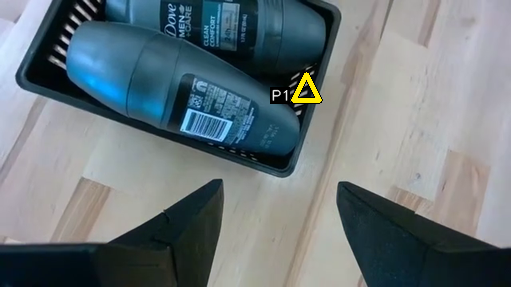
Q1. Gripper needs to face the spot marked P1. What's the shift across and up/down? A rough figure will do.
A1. 2cm to the right, 3cm up

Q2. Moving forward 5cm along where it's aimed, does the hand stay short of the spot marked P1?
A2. yes

